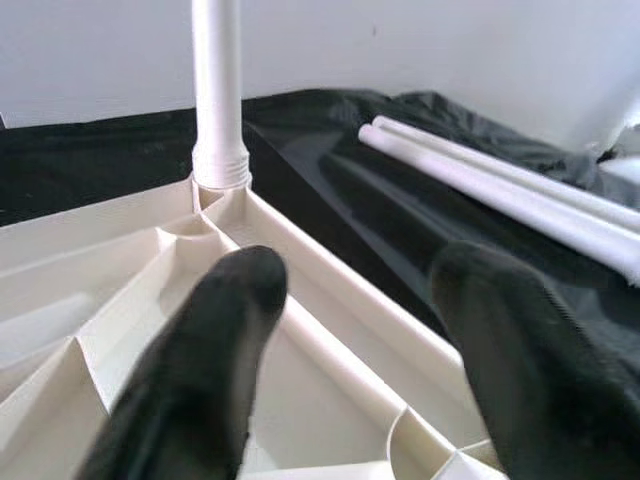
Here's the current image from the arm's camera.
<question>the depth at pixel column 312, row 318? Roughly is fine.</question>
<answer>0.27 m</answer>
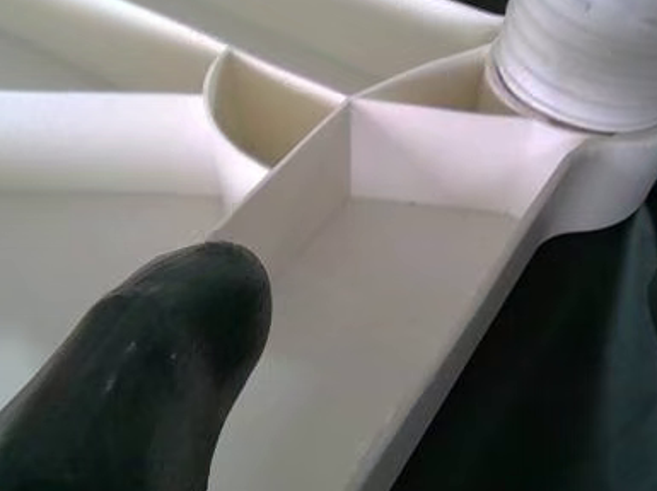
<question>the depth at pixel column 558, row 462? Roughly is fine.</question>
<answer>0.18 m</answer>
